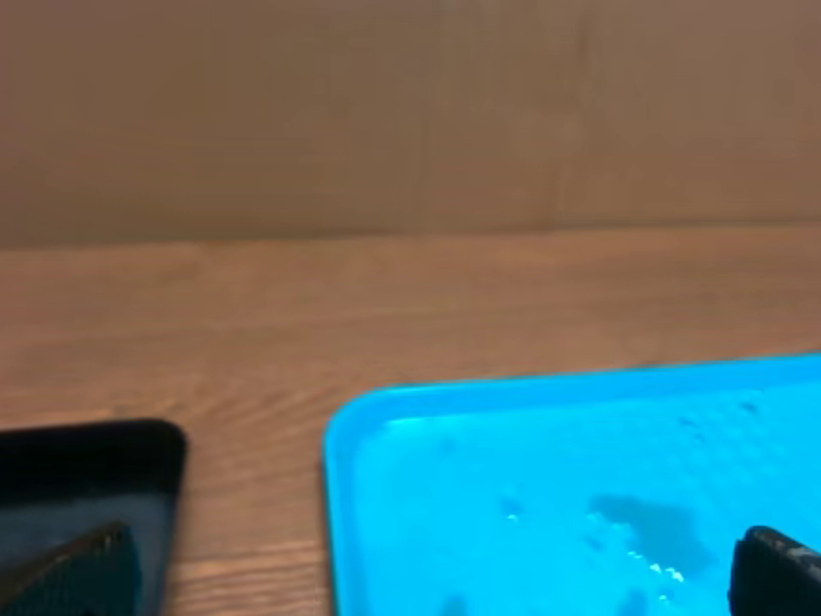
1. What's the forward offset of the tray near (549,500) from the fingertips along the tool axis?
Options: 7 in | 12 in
7 in
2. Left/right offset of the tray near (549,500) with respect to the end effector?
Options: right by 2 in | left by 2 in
right by 2 in
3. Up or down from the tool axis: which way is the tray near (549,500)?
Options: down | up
down
